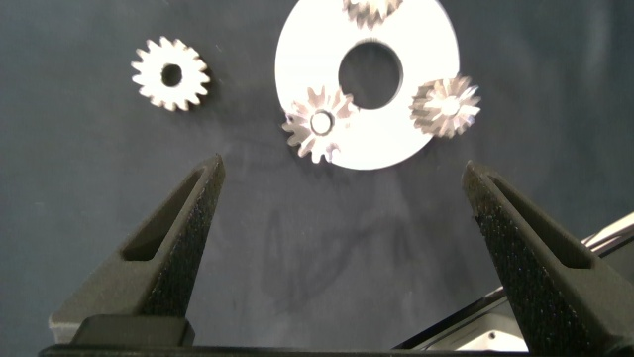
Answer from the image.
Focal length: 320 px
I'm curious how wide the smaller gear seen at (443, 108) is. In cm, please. 4.6 cm
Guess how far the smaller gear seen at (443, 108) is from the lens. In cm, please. 22.2 cm
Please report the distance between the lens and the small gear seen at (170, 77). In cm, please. 20.1 cm
